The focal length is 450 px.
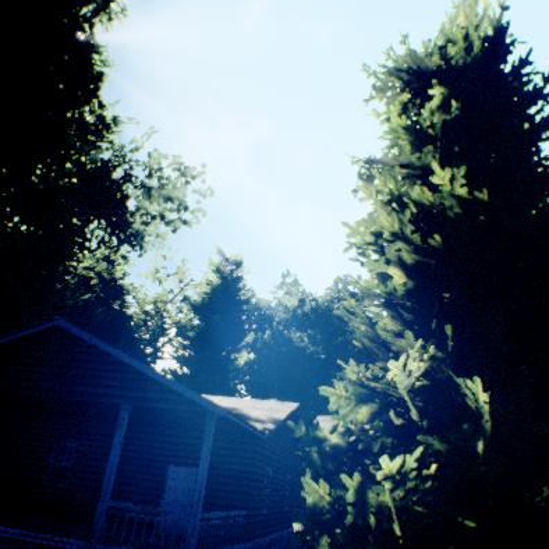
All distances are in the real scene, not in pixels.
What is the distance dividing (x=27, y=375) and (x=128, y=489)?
5950mm

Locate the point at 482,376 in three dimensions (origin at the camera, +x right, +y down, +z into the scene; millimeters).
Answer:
(3518, 1755, 7522)

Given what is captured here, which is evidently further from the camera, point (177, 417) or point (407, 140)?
point (177, 417)

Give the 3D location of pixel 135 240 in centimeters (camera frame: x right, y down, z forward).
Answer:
(-962, -226, 3085)

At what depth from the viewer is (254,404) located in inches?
788

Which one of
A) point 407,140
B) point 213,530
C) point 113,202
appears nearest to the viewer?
point 407,140

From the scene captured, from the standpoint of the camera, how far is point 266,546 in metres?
17.8

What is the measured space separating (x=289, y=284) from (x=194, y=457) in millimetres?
59317

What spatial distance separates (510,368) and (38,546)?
11.7 meters

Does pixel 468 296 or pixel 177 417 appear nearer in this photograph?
pixel 468 296

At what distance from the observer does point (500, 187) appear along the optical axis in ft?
25.9

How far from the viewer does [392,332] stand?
792 centimetres

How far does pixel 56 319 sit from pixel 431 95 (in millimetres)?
11524

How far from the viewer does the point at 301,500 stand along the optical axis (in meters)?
61.9

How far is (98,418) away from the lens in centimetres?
1650

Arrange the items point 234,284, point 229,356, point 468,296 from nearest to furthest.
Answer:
point 468,296 < point 229,356 < point 234,284

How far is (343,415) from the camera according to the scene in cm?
661

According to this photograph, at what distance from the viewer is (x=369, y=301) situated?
29.9ft

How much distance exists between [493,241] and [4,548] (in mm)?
12555

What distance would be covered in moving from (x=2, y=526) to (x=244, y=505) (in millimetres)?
7232

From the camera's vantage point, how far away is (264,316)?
65.2 metres

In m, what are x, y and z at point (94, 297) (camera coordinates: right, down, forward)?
(-15.82, 2.12, 38.67)

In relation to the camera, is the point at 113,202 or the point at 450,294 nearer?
the point at 450,294
